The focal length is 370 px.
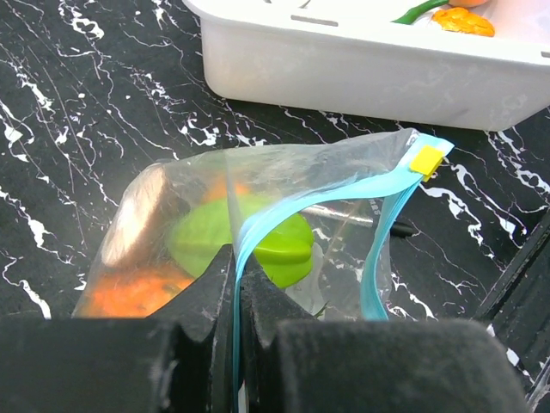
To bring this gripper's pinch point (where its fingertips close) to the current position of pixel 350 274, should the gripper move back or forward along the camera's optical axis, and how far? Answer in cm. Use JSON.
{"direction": "forward", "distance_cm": 22.5}

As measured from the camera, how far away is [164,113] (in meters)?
0.39

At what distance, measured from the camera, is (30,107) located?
1.194 ft

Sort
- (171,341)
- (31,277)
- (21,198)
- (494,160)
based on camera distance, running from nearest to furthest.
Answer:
(171,341)
(31,277)
(21,198)
(494,160)

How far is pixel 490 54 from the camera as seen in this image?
31.2 cm

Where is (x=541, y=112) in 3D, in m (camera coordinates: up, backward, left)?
(0.121, -0.508, -0.343)

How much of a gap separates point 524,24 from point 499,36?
0.108 feet

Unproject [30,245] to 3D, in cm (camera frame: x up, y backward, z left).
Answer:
(-3.5, -31.6, 22.1)

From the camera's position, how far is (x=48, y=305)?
0.30m

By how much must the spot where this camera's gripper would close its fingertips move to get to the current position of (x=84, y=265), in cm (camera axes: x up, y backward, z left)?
(-3.3, -17.1, 15.6)

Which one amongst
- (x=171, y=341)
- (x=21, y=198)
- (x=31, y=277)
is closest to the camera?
(x=171, y=341)

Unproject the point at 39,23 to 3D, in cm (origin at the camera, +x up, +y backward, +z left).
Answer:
(21.1, -40.4, 27.2)

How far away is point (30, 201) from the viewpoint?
0.33 meters

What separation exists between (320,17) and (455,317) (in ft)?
0.99

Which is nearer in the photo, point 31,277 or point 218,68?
point 31,277

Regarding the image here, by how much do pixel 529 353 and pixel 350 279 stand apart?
0.622 feet

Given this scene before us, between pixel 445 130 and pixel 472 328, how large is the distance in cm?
47.6

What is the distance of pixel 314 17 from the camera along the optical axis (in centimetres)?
28.6

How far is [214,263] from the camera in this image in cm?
12.8

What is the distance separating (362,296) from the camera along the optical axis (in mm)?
368

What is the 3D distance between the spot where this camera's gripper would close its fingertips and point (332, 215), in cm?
25.3

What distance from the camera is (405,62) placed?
336 mm

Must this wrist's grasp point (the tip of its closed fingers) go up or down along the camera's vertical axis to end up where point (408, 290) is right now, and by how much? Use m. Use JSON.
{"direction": "down", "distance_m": 0.062}

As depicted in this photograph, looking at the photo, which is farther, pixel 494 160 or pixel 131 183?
pixel 494 160

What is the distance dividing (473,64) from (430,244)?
175 millimetres

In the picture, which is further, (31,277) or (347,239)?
(347,239)

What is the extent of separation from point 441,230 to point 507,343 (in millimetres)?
124
